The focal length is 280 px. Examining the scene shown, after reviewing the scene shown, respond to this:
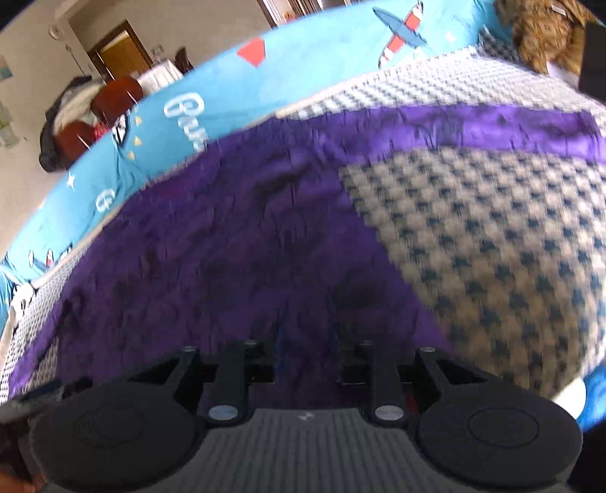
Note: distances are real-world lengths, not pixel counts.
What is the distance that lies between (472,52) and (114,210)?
2.987 ft

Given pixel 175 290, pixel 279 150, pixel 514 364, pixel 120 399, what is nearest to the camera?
pixel 120 399

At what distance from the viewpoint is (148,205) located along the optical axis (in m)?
0.45

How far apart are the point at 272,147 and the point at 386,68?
33.2 cm

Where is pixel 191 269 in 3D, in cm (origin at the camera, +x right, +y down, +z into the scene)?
(-12.3, 0.7, 28.9)

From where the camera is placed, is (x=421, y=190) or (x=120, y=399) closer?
(x=120, y=399)

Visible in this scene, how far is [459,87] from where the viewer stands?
1.064 ft

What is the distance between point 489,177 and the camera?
8.16 inches

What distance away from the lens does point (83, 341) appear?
0.30 m

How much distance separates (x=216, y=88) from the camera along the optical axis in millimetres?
467

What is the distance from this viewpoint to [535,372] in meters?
0.12

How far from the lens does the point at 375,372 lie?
0.247 ft

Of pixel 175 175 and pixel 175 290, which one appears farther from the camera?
pixel 175 175

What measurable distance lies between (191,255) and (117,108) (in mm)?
1753

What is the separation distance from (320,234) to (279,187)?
0.10 m

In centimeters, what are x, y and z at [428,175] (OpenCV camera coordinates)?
(11.7, -8.4, 24.0)

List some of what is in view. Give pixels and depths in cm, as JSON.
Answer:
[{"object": "sleeve", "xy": [473, 125], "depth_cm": 22.6}]

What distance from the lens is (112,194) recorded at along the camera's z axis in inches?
21.42
